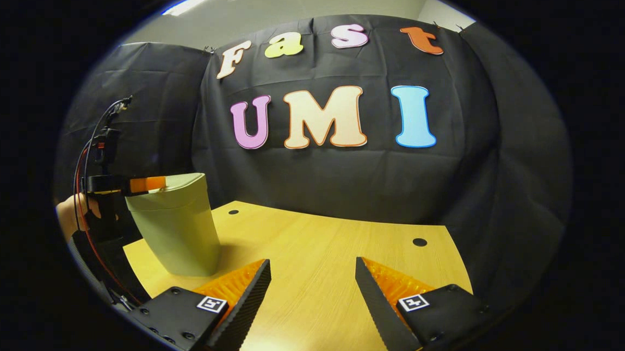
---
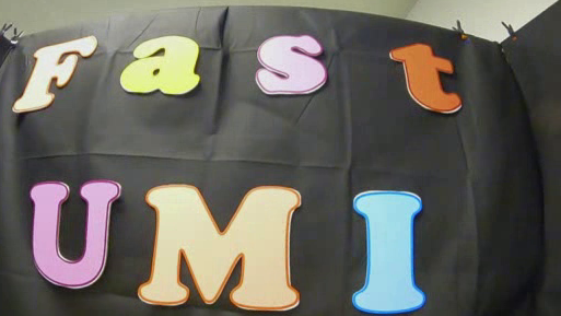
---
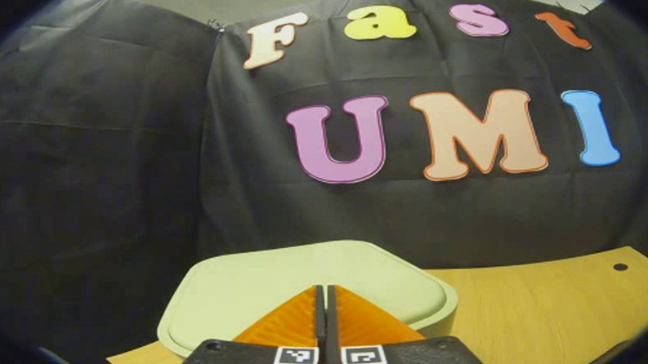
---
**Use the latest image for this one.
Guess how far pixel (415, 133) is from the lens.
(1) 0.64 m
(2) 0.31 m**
1

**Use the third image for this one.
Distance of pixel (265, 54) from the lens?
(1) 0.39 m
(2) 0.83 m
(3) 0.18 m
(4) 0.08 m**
2

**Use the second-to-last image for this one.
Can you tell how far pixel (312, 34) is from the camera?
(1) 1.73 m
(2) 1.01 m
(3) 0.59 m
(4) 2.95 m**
2

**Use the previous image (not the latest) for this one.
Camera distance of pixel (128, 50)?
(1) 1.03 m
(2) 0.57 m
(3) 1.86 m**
1

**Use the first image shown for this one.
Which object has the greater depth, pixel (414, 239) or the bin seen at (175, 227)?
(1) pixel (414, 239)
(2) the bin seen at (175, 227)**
1

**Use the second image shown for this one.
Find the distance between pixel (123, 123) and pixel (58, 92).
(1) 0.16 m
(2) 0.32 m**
2

